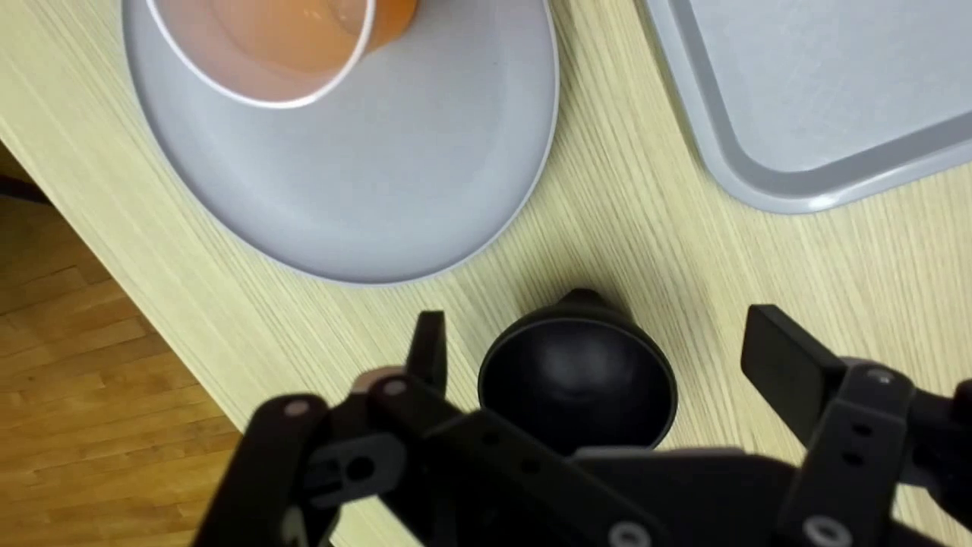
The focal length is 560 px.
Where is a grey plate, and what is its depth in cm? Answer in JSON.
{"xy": [425, 190], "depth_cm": 35.8}
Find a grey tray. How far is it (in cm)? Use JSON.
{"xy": [721, 152], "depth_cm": 30.4}
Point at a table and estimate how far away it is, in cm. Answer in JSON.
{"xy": [259, 327], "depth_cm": 43.7}
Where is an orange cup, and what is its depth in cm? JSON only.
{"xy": [282, 45], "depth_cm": 25.4}
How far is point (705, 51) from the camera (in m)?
0.29
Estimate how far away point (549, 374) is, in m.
0.40
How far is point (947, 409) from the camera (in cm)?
11.5
